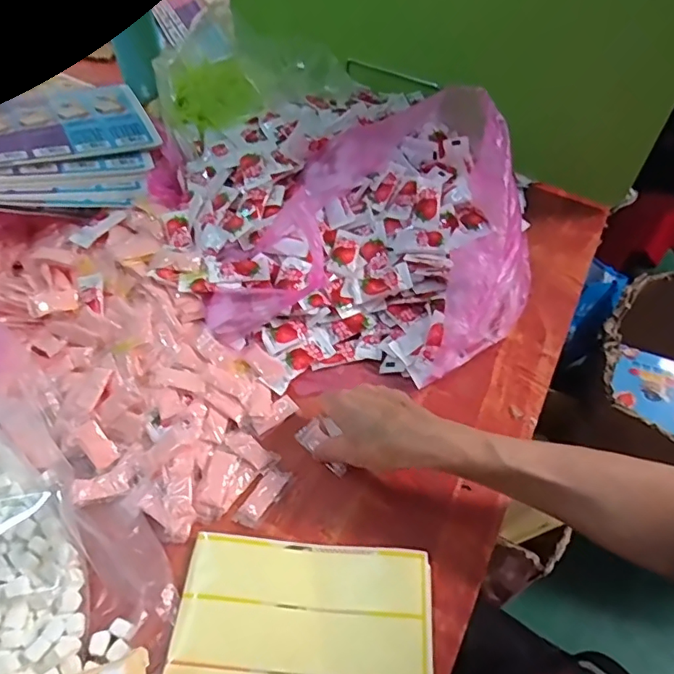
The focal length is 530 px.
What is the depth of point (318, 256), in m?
0.467
